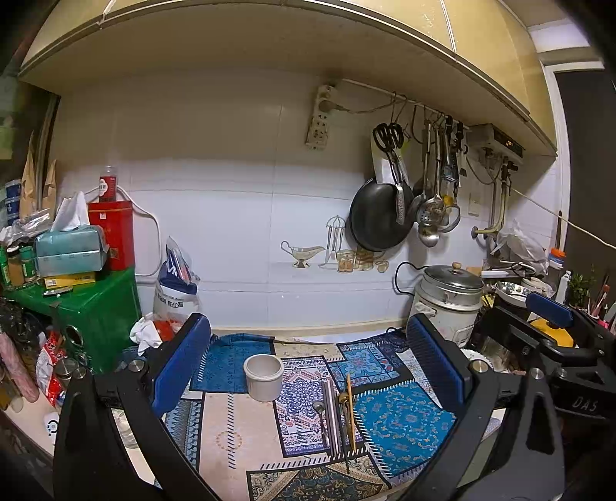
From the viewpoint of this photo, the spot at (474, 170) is 784 mm away.
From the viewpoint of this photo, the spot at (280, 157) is 625 mm away.
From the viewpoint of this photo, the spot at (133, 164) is 520 mm away.
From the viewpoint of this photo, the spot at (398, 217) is 637 mm away.
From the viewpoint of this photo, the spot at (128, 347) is 452 mm away.
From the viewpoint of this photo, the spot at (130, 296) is 512 mm away.
